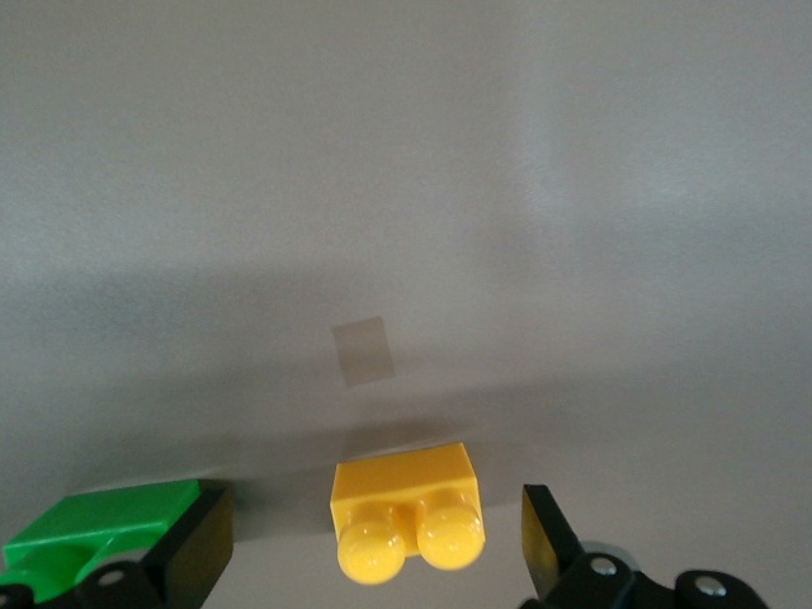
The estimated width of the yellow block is 6.3 centimetres.
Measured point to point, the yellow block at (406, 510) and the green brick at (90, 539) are 13.1 centimetres apart.
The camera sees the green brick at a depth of 20.1 centimetres.
